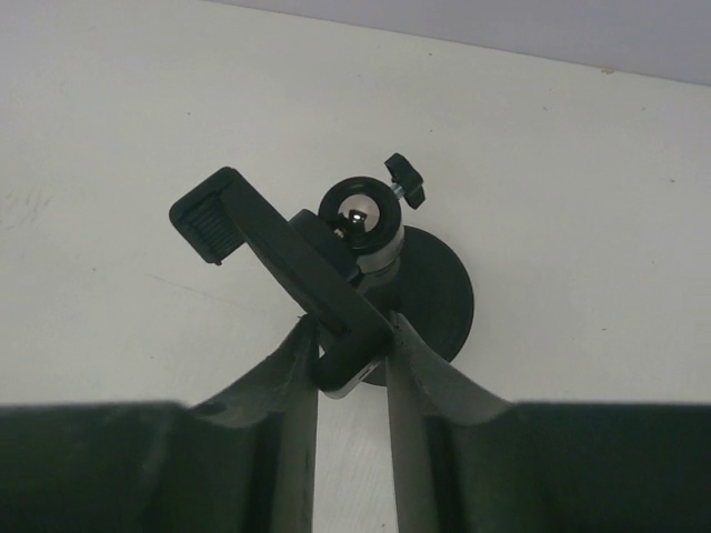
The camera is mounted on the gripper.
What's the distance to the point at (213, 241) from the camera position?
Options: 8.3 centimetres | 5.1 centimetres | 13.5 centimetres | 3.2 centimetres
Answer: 13.5 centimetres
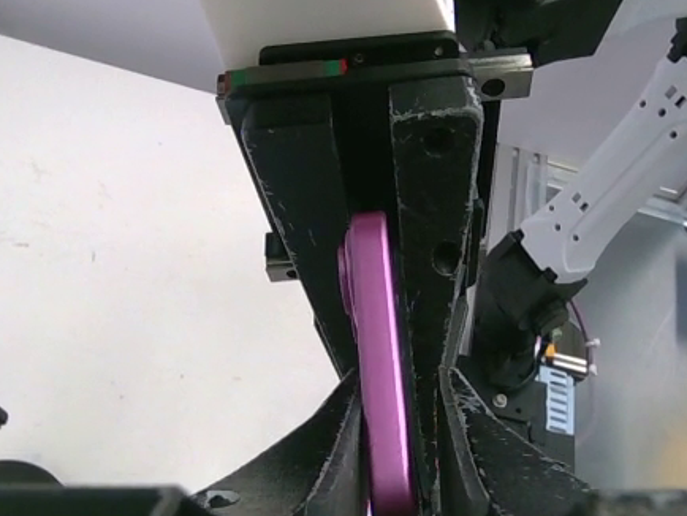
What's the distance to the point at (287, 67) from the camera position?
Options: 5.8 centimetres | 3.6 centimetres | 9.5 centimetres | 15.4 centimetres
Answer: 15.4 centimetres
